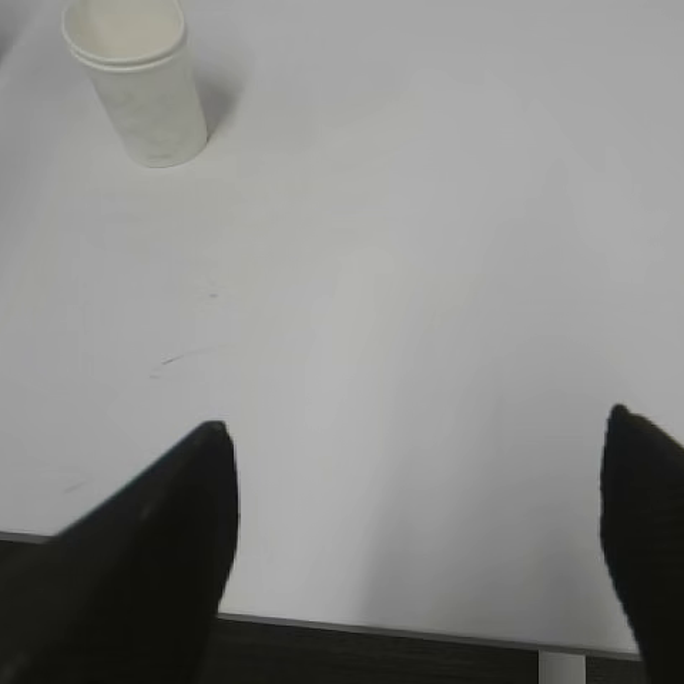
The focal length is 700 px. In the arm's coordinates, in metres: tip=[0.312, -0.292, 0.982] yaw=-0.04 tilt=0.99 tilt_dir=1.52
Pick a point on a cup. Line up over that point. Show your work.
Cup: pixel (127, 42)
Spot straight below the gripper: (404, 640)
Gap right in the picture ≈ -0.169 m
Gap up in the picture ≈ 0.332 m
Picture right, in the arm's axes = (cos(yaw), sin(yaw)) = (cos(-0.04), sin(-0.04)) = (0.999, -0.040)
Picture up, in the arm's axes = (-sin(yaw), cos(yaw)) = (0.040, 0.999)
Move = gap right × picture right + gap up × picture up = -0.169 × (0.999, -0.040) + 0.332 × (0.040, 0.999) = (-0.156, 0.338) m
New position = tip + move = (0.312, -0.292) + (-0.156, 0.338) = (0.156, 0.046) m
Length of the move = √((-0.156)² + 0.338²) = 0.372 m
Lined up before moving (within 0.02 m)? 0.372 ≥ 0.02, so no
